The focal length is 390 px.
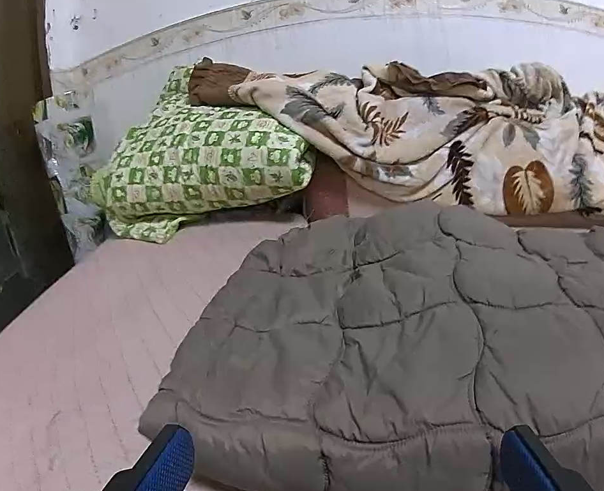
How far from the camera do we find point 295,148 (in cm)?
74.1

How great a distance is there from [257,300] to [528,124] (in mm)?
753

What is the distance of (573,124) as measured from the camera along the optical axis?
72.0cm

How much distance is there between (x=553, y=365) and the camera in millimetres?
199

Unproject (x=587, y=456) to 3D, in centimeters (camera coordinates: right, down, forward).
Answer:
(16.6, 11.7, 15.9)

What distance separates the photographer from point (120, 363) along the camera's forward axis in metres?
0.430

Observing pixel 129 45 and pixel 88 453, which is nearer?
pixel 88 453

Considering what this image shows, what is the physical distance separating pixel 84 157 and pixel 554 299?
47.66 inches

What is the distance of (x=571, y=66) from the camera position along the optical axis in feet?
2.820

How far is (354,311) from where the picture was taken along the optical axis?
11.63 inches

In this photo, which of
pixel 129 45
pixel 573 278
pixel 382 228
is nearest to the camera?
pixel 573 278

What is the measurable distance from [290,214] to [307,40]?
0.518 meters

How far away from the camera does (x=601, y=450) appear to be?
0.158 meters

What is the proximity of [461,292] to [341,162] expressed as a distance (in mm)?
533

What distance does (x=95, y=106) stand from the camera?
109.3cm

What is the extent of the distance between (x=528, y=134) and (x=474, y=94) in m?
0.155

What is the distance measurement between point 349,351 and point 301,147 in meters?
0.558

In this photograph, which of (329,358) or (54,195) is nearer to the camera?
(329,358)

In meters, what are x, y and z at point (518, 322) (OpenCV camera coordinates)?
(0.146, 0.048, 0.234)

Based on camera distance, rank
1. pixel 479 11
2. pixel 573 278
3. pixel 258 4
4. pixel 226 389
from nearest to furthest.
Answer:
pixel 226 389
pixel 573 278
pixel 479 11
pixel 258 4

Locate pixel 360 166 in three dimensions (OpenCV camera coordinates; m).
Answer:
(0.110, -0.155, 0.756)

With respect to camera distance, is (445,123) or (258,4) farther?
(258,4)

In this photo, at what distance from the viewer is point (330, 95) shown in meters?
0.860
